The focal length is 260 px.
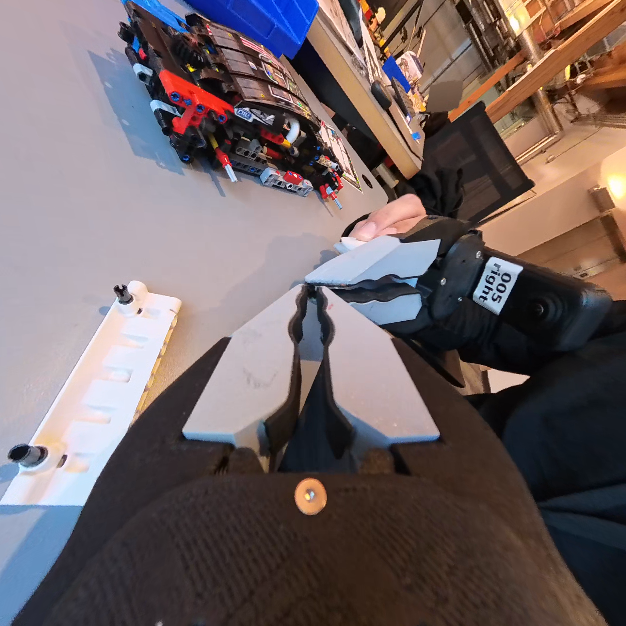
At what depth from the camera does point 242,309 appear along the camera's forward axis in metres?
0.180

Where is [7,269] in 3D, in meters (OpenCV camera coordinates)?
(-0.124, -0.018, 0.107)

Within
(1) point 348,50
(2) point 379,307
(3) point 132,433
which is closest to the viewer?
(3) point 132,433

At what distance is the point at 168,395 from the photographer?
0.074 metres

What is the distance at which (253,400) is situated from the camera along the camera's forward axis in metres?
0.072

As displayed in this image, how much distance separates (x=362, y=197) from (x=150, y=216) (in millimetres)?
396

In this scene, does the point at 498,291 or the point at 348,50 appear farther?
the point at 348,50

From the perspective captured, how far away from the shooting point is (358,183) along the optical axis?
1.624ft

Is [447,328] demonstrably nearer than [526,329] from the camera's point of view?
No

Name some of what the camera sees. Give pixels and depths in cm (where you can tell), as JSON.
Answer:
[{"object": "long white panel", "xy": [101, 383], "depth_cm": 10.7}, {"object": "grey table", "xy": [101, 210], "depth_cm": 14.4}, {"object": "pin", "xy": [310, 293]}, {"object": "blue bin", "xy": [264, 20], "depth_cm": 37.3}]

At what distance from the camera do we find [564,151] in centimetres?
476.3

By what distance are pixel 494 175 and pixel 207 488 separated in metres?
1.549

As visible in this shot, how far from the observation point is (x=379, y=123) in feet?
1.771

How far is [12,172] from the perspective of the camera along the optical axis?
0.122 meters

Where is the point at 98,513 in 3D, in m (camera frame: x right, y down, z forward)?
(-0.041, 0.039, 0.051)

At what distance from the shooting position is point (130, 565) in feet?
0.137

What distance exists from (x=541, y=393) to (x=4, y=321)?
0.385 meters

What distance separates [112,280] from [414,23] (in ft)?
22.132
